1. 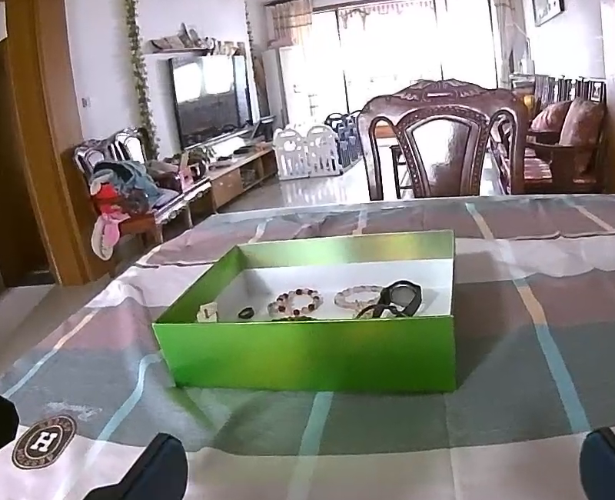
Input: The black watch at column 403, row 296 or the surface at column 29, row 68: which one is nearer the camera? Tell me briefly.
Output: Should be the black watch at column 403, row 296.
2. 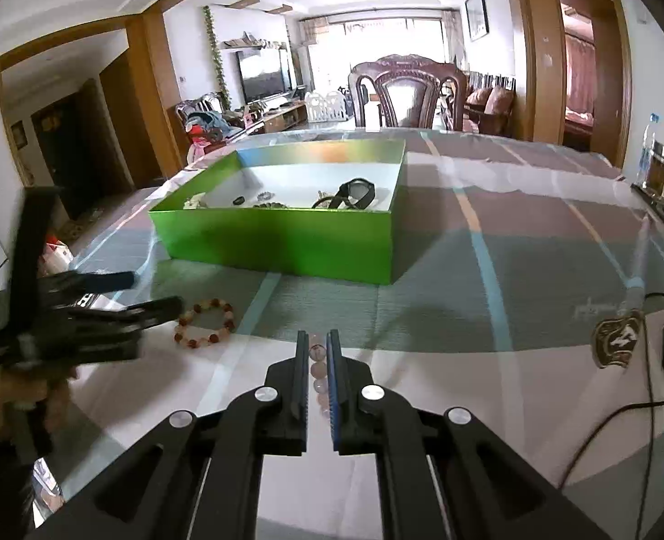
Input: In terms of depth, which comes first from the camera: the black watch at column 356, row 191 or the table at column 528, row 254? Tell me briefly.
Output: The table is closer.
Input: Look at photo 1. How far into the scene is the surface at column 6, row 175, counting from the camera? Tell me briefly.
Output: Its depth is about 3.34 metres.
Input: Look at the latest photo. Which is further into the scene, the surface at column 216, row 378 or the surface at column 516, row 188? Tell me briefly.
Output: The surface at column 516, row 188.
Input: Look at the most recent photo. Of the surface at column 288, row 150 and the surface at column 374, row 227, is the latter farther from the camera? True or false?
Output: False
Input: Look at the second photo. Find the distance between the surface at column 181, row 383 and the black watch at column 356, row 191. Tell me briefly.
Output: That's roughly 0.29 metres.
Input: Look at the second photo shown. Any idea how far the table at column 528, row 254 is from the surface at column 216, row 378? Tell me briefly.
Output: approx 0.32 metres
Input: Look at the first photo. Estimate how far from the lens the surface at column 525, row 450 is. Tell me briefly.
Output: About 0.29 metres from the camera.
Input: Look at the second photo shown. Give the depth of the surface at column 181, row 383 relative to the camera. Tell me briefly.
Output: Somewhere near 0.18 metres.
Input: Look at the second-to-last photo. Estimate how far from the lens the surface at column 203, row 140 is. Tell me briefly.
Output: Its depth is about 4.82 metres.
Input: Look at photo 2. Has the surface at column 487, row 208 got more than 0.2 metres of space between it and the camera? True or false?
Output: True
